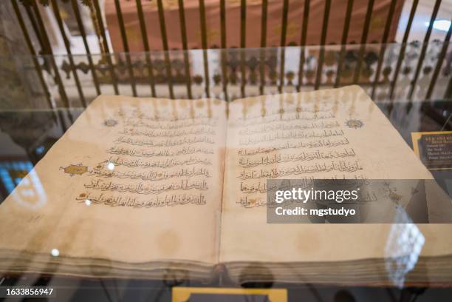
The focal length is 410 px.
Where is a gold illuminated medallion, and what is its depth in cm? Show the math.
Pixel: (74, 169)
Endpoints: (60, 168), (87, 169)
Size in pixels = sqrt((87 - 60)^2 + (169 - 168)^2) = 27 px
Physical size: about 5.2 cm
Depth = focal length * physical size / size in pixels = 410 * 5.2 / 27 = 79.0 cm
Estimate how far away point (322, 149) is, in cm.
79.0
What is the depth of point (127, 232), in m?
0.652
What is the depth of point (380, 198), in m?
0.682
